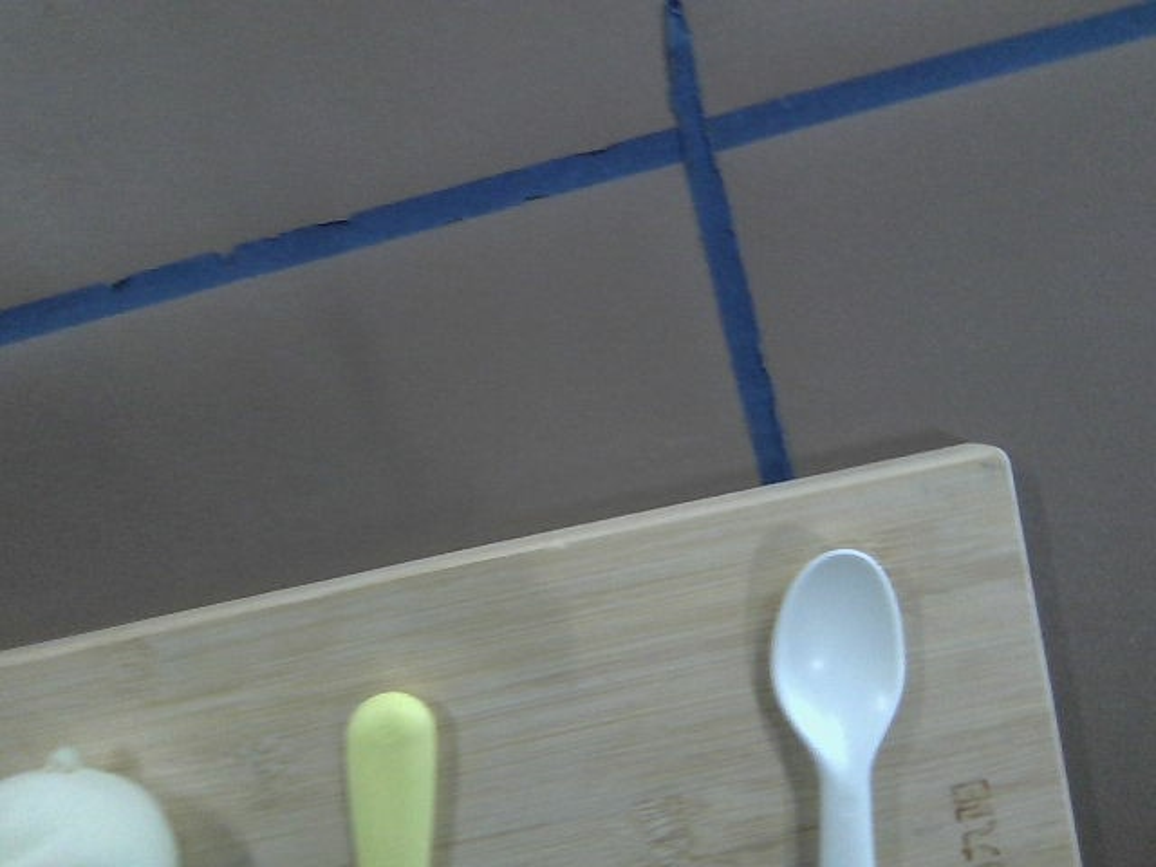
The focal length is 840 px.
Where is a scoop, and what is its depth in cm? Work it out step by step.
Pixel: (837, 645)
Endpoints: (783, 708), (896, 708)
Span in the image = 896 - 783 = 113 px
Real span ≈ 3.0 cm
Distance = focal length * real span / span in the image = 840 * 3.0 / 113 = 22.3 cm
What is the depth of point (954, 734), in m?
0.223
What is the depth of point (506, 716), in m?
0.222
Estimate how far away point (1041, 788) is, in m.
0.223
